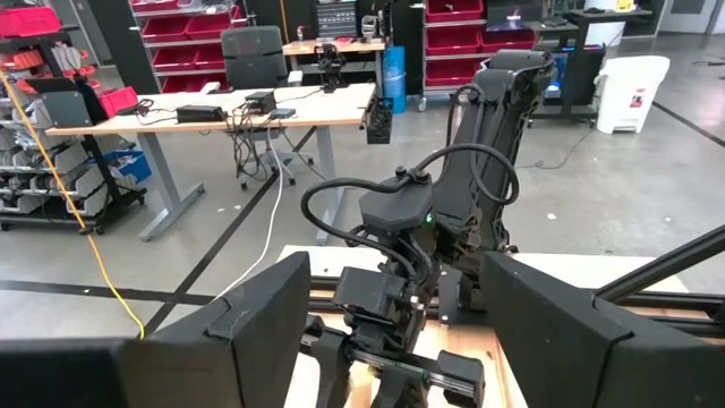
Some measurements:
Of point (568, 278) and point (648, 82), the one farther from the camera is point (648, 82).
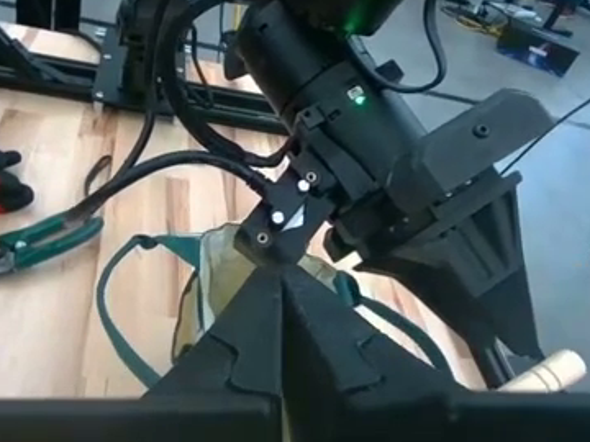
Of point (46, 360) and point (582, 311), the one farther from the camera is point (582, 311).
